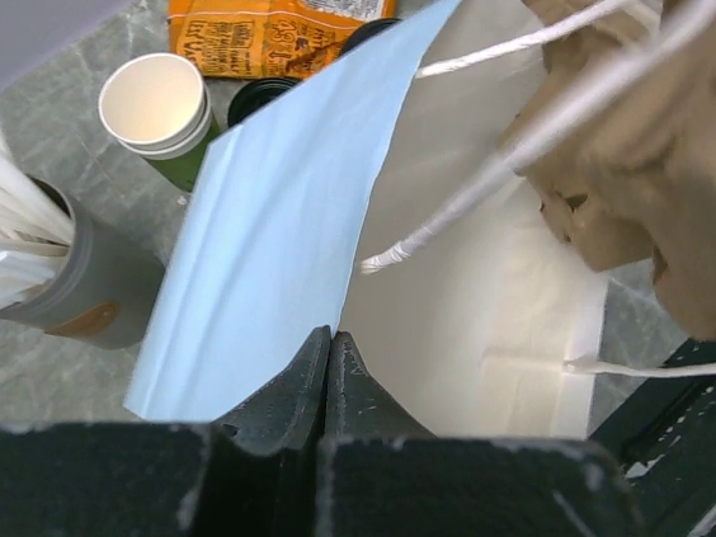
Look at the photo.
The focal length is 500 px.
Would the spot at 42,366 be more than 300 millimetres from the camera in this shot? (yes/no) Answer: yes
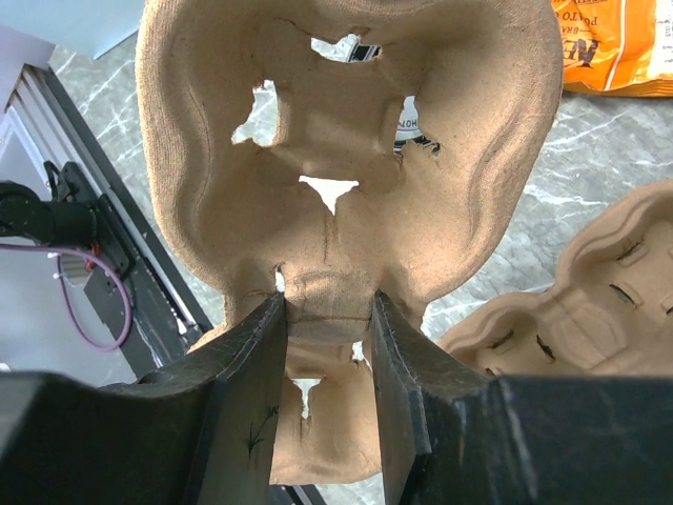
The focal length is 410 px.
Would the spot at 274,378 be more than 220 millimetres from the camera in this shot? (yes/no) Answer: no
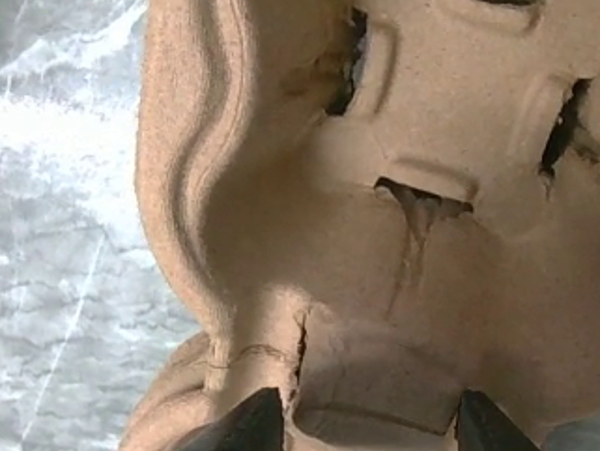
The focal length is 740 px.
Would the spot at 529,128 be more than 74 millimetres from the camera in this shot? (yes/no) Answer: yes
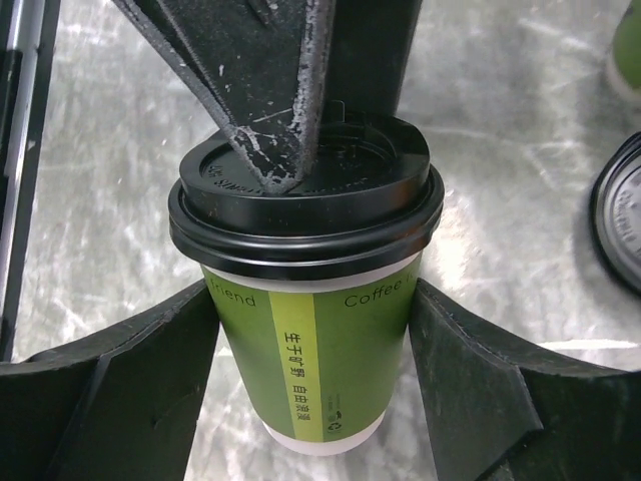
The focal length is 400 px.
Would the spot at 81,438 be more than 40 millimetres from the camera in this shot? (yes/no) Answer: yes
